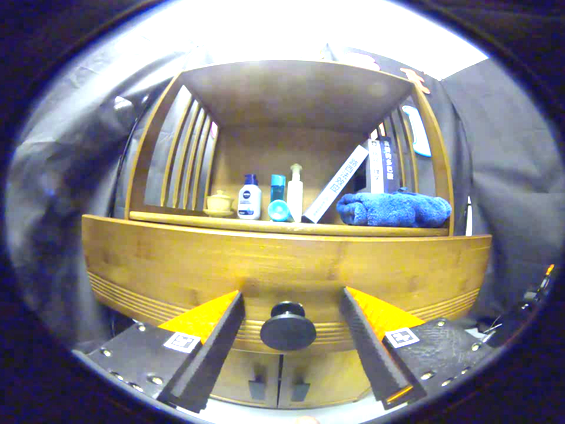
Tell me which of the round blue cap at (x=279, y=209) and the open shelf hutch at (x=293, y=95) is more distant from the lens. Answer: the open shelf hutch
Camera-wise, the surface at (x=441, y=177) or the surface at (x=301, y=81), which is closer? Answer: the surface at (x=441, y=177)
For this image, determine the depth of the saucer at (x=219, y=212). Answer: 49.8 cm
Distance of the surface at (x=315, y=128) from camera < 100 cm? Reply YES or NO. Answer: YES
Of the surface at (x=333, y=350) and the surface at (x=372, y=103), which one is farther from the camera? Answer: the surface at (x=372, y=103)
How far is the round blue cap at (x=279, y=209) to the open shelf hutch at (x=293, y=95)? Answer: 38.5 cm
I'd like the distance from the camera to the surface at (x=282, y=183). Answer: 52.0 cm
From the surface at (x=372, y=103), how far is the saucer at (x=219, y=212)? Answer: 54.6 cm
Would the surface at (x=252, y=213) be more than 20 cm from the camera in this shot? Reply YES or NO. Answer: YES
